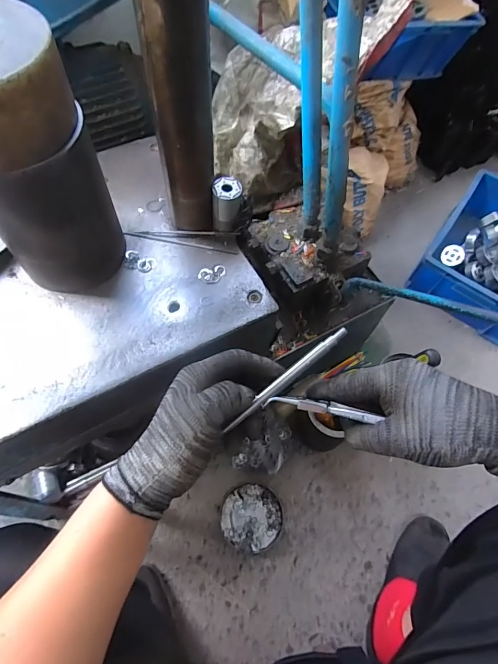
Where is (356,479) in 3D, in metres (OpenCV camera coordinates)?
(0.228, 0.313, 0.832)

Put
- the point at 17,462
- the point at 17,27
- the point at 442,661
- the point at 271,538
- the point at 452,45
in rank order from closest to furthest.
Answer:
1. the point at 17,27
2. the point at 442,661
3. the point at 17,462
4. the point at 271,538
5. the point at 452,45

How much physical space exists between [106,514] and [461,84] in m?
1.372

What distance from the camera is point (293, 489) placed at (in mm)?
812

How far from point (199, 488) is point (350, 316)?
454mm

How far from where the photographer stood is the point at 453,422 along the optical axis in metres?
0.292

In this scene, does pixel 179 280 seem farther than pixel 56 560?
Yes

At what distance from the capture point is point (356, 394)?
34.0cm

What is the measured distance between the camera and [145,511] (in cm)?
30.0

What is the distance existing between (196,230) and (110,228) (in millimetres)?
118

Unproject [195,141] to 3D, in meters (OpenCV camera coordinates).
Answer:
(-0.059, -0.209, 0.431)

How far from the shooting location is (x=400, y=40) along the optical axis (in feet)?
2.856

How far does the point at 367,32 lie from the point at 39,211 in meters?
0.538

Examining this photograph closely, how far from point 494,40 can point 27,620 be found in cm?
152.3

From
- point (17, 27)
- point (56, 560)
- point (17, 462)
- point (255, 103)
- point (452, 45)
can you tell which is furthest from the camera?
point (452, 45)

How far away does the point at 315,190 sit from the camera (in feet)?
1.913

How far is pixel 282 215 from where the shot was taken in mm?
698

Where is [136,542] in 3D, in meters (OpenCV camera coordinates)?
(-0.087, 0.163, 0.303)

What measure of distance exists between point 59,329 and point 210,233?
0.770 ft

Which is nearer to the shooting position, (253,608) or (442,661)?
(442,661)

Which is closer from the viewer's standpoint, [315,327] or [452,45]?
[315,327]

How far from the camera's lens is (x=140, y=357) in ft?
1.507

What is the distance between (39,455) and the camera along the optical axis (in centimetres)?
48.6
